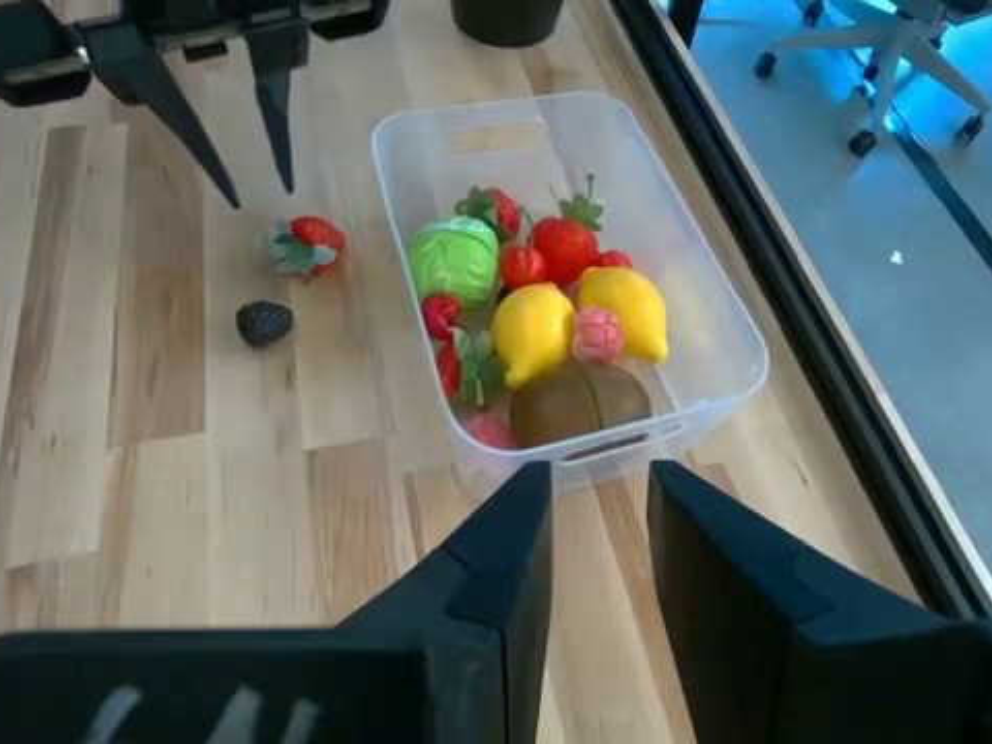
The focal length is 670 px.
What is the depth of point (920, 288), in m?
1.603
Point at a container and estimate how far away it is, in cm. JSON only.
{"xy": [525, 145], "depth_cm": 40.3}
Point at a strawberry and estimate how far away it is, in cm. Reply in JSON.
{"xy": [488, 205], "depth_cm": 37.2}
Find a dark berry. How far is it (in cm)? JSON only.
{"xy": [265, 319], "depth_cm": 33.6}
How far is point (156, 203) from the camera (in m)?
0.385
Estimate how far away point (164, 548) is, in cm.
29.0
